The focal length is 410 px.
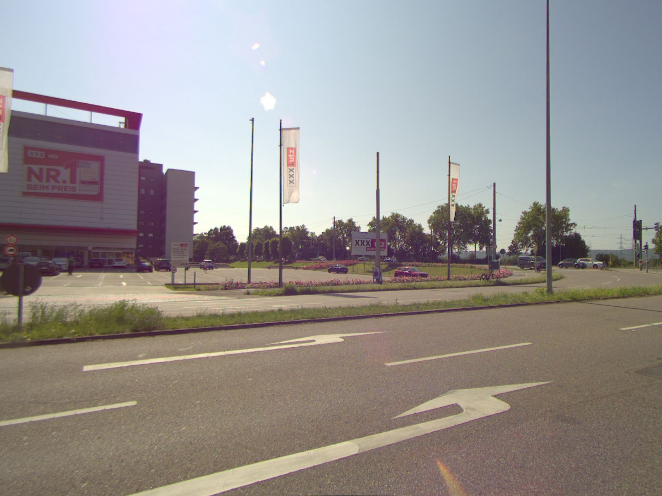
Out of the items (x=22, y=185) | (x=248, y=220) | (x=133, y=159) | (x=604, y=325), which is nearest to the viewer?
(x=604, y=325)

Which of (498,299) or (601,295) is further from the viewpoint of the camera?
(601,295)

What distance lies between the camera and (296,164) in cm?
2865

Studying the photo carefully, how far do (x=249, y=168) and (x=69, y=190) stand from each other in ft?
179

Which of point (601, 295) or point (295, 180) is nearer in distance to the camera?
point (601, 295)

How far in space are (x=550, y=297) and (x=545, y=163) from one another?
4.86m

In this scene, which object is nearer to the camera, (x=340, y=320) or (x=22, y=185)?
(x=340, y=320)

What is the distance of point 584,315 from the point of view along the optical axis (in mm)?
9779

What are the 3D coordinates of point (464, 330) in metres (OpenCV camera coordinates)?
(2.60, 1.54, 7.77)

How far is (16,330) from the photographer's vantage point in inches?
267

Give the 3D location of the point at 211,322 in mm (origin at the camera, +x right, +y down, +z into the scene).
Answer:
(-2323, 1393, 8054)

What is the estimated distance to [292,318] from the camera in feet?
28.6

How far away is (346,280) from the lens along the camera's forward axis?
3095 cm

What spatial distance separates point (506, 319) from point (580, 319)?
1.78m

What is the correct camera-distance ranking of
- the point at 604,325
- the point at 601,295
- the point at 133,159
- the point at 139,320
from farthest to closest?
the point at 133,159, the point at 601,295, the point at 604,325, the point at 139,320

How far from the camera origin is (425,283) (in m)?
27.7

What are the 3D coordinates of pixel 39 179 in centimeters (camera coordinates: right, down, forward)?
(-4905, -1117, 7130)

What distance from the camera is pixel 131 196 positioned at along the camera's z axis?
77696 mm

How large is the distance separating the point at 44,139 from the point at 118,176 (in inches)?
479

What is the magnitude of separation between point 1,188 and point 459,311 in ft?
270

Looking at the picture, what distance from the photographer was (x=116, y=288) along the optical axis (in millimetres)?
24868

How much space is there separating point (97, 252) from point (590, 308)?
8069 centimetres

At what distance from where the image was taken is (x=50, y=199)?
2836 inches
